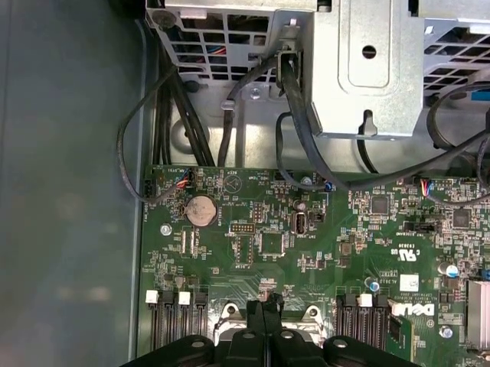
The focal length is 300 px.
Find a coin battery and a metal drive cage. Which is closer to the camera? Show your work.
Coin battery: pixel (201, 207), depth ≈ 20.2 cm
Metal drive cage: pixel (368, 69), depth ≈ 12.9 cm
Depths: 12.9 < 20.2
Closer: metal drive cage
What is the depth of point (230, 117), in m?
0.225
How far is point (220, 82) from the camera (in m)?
0.219
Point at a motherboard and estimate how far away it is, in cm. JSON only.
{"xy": [259, 245], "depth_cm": 20.8}
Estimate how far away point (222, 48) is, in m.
0.170
